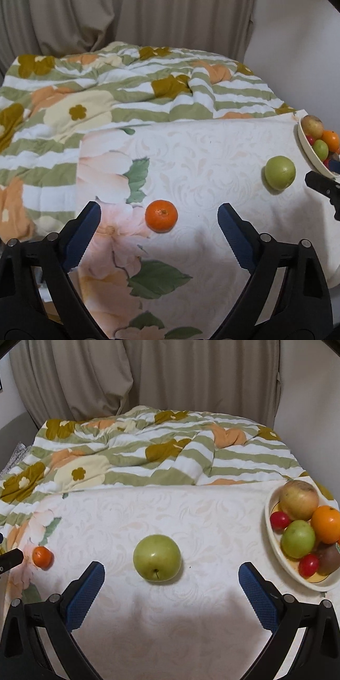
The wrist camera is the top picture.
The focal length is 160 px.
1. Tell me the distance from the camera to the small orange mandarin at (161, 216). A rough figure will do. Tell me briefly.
Its depth is about 162 mm.
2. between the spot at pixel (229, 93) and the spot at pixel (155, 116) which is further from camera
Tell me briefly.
The spot at pixel (229, 93) is further away.
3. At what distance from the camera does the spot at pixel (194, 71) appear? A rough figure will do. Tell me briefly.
Close to 669 mm.
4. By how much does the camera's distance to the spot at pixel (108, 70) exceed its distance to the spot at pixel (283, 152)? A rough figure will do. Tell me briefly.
337 mm, approximately.
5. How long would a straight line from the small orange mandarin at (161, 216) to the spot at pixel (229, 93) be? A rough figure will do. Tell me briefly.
Roughly 755 mm.
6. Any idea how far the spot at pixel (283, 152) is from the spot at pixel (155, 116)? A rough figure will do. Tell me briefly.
~408 mm
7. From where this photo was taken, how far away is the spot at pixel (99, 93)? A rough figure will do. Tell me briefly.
The depth is 510 mm.
